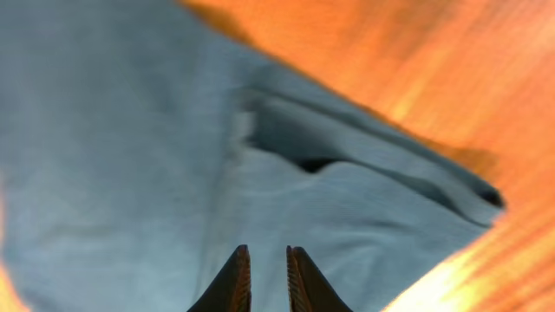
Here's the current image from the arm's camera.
sideways move to the fabric at (x=184, y=154) ... Left 68 mm
fingertips to the fabric at (x=184, y=154) along approach axis ... 117 mm
